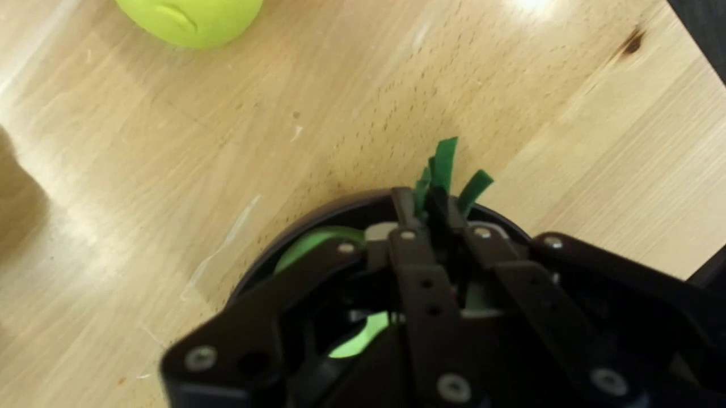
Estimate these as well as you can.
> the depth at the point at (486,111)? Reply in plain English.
I'd say 0.229 m.
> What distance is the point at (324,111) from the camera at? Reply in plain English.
0.217 m or so.
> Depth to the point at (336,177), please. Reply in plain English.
Close to 0.229 m.
